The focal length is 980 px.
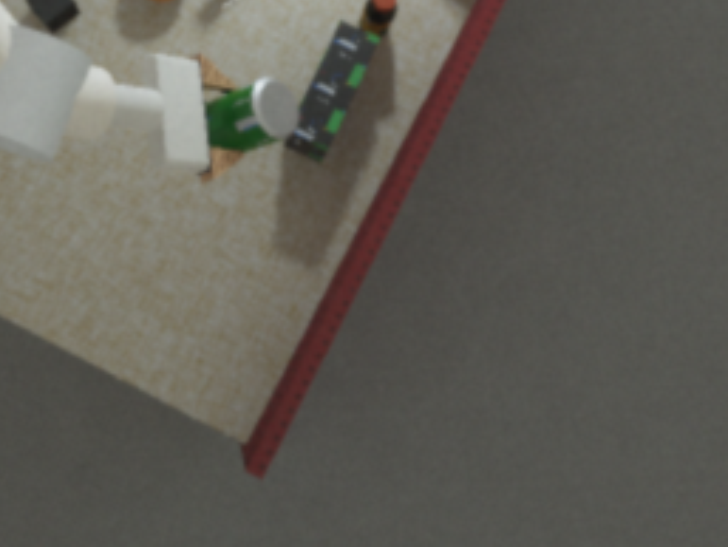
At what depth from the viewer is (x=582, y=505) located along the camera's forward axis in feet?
6.489

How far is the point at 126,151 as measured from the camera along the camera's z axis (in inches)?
51.01

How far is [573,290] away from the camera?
79.26 inches

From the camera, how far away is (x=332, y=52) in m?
1.247

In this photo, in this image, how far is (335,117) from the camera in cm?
124.1

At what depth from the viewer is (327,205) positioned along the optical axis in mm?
1327
